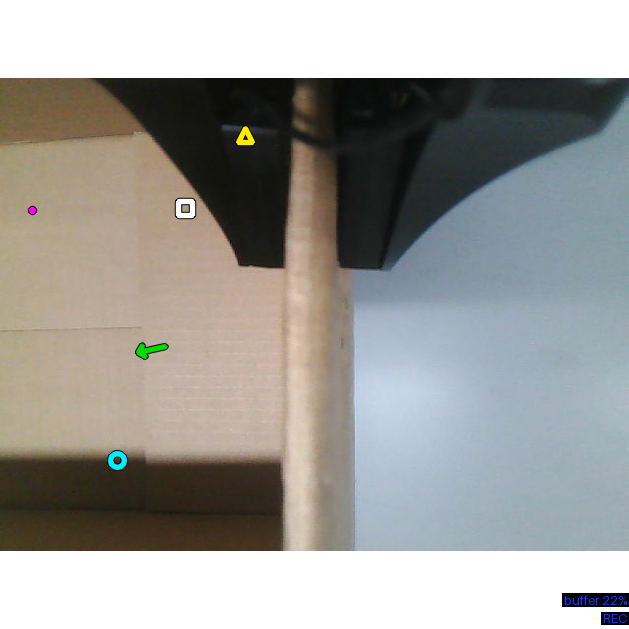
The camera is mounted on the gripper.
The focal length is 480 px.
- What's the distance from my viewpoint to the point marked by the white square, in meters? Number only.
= 0.326
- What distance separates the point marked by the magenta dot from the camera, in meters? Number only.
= 0.337
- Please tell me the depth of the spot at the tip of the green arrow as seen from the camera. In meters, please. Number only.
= 0.323
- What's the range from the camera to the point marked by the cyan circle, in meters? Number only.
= 0.311
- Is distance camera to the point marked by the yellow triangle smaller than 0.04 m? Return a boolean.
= False
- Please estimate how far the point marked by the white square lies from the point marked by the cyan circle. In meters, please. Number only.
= 0.170
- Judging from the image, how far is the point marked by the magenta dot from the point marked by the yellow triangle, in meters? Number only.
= 0.332
